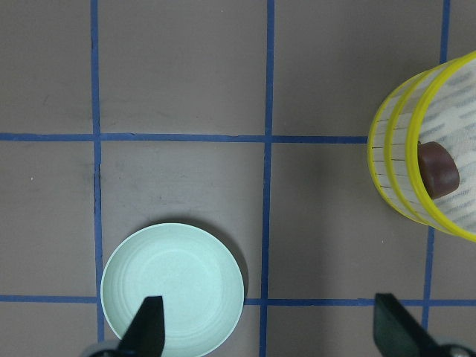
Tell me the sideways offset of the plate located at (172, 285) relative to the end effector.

113mm left

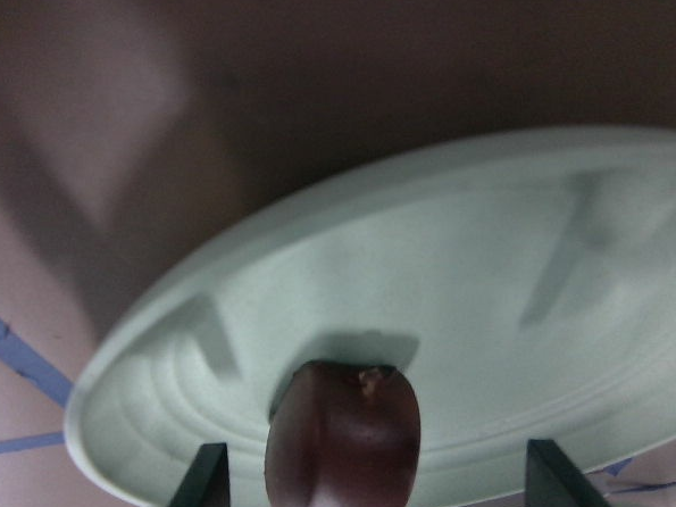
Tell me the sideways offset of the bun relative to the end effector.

9mm left

